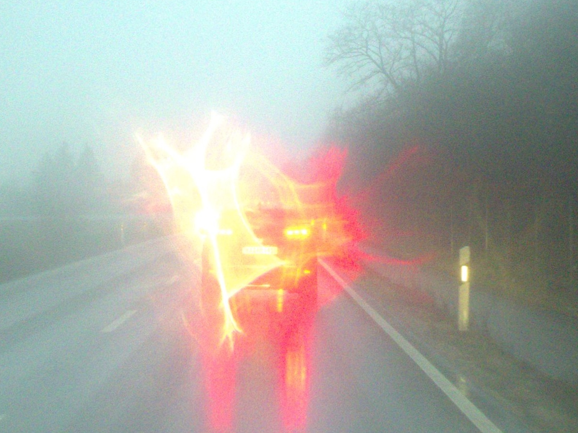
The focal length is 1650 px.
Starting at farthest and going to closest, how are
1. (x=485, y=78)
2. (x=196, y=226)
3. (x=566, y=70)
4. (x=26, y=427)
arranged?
(x=485, y=78)
(x=566, y=70)
(x=196, y=226)
(x=26, y=427)

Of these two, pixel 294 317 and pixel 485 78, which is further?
pixel 485 78

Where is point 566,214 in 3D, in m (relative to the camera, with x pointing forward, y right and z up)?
(40.82, 6.86, 0.06)

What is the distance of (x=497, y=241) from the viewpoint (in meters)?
20.5

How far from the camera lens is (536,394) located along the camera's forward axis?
13.4 m

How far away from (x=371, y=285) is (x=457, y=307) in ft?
11.5

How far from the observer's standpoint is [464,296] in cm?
2046

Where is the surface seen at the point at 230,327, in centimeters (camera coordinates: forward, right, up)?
(2378, -85, -159)

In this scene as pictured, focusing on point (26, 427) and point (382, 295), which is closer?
point (26, 427)

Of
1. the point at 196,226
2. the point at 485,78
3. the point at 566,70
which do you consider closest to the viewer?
the point at 196,226

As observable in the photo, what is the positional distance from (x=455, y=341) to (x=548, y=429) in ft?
26.0

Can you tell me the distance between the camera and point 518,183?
159 feet

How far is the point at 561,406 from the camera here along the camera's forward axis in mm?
13185

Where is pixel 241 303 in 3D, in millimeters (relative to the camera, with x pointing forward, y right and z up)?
(23800, -684, -1239)

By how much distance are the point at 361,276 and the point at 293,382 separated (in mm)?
1814

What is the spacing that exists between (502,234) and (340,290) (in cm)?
396

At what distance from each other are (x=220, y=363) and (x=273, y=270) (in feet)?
5.02

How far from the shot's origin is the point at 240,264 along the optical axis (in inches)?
940

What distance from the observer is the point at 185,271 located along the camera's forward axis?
78.0ft

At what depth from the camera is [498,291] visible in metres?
20.4

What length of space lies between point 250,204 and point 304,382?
2678mm

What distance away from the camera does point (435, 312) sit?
20.4 metres

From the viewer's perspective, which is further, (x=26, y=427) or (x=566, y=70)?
(x=566, y=70)
